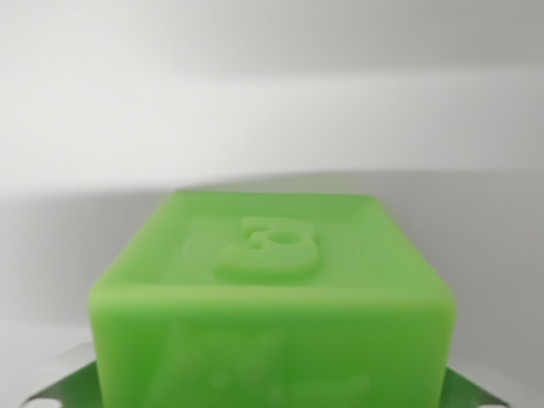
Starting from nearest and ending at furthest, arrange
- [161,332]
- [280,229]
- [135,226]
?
[161,332], [280,229], [135,226]

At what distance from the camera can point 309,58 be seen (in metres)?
0.10

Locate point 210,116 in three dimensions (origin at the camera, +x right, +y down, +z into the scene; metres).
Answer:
(-0.017, -0.022, 0.105)

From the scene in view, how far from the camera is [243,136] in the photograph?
106 millimetres

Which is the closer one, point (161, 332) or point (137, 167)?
point (161, 332)

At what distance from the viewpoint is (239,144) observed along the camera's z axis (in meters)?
0.11

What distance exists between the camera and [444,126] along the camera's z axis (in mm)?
106

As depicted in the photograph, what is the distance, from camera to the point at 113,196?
11.1 cm

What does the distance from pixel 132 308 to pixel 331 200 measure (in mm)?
56

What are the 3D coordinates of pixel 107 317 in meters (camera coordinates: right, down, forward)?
(-0.027, 0.017, 0.067)

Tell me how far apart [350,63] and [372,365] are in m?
0.07

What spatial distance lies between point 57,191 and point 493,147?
0.362 feet

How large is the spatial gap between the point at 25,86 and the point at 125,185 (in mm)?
32

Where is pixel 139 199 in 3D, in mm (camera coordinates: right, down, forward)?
(-36, -2, 111)

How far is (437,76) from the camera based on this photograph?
0.336 ft

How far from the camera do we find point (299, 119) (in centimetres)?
10.5

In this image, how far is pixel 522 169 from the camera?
4.29 inches

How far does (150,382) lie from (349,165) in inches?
2.63

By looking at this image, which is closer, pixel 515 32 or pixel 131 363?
pixel 131 363

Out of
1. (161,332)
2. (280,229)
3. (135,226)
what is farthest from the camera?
(135,226)

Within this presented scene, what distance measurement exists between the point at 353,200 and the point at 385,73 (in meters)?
0.03

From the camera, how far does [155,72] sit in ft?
0.34
